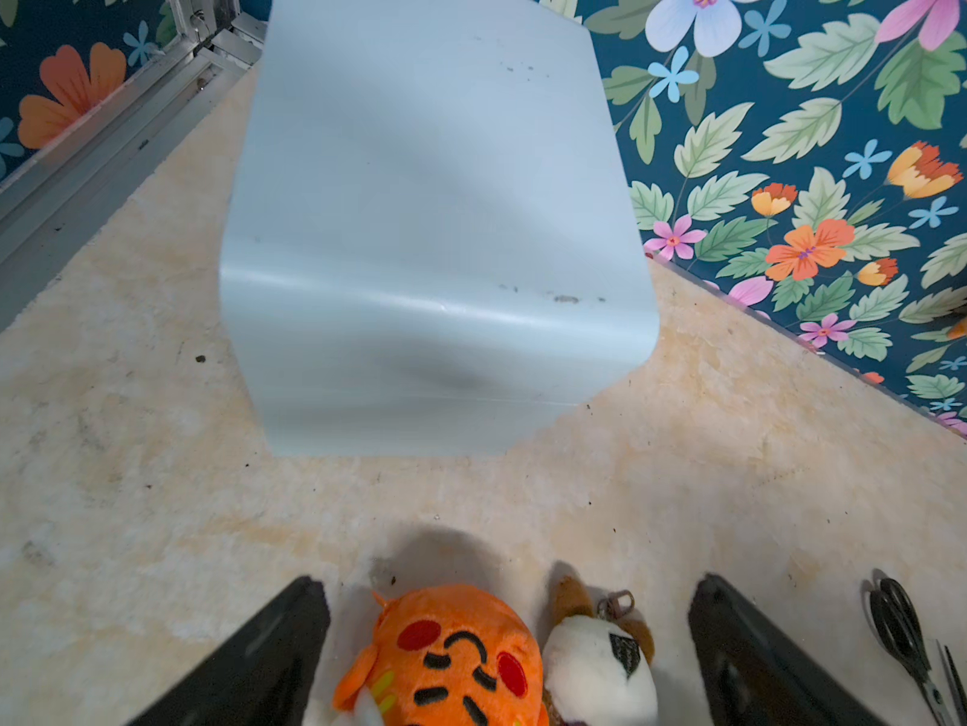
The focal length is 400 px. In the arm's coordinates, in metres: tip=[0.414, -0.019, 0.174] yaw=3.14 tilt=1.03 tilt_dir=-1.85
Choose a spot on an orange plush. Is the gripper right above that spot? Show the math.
Orange plush: pixel (451, 660)
Spot straight below the gripper: (406, 599)
Gap right in the image ~ 0.017 m
Gap up in the image ~ -0.022 m
Image right, in the arm's axes = (cos(yaw), sin(yaw)) = (cos(3.14), sin(3.14)) = (-1.000, 0.002)
Image up, in the arm's axes = (-sin(yaw), cos(yaw)) = (-0.002, -1.000)
Move = gap right * image right + gap up * image up = 0.017 * (-1.000, 0.002) + (-0.022) * (-0.002, -1.000) = (-0.017, 0.022) m
New position = tip + move = (0.414, -0.019) + (-0.017, 0.022) = (0.397, 0.003) m
Length of the move = sqrt((-0.017)**2 + 0.022**2) = 0.028 m
Lined up (within 0.02 m)? 0.028 >= 0.02, so no
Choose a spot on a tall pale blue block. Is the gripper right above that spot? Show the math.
Tall pale blue block: pixel (431, 220)
Spot straight below the gripper: (406, 599)
Gap right in the image ~ -0.032 m (as if seen from straight overhead; perspective puts the point's pixel right of the landing spot)
Gap up in the image ~ 0.090 m
Image right, in the arm's axes = (cos(yaw), sin(yaw)) = (cos(3.14), sin(3.14)) = (-1.000, 0.002)
Image up, in the arm's axes = (-sin(yaw), cos(yaw)) = (-0.002, -1.000)
Move = gap right * image right + gap up * image up = -0.032 * (-1.000, 0.002) + 0.090 * (-0.002, -1.000) = (0.032, -0.090) m
New position = tip + move = (0.414, -0.019) + (0.032, -0.090) = (0.446, -0.109) m
Length of the move = sqrt(0.032**2 + (-0.090)**2) = 0.096 m
Lined up (within 0.02 m)? 0.096 >= 0.02, so no
